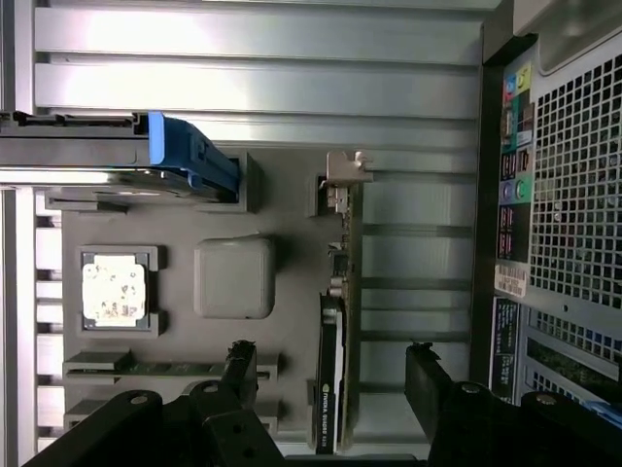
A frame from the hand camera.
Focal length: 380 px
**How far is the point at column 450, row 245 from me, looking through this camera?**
roughly 28.1 centimeters

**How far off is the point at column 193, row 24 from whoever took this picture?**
roughly 27.6 centimeters

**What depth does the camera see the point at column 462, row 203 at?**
roughly 28.0 centimeters

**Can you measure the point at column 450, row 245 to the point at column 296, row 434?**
roughly 18.2 centimeters

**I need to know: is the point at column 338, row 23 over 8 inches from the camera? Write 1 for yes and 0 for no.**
1

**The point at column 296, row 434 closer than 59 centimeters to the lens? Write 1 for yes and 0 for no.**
1

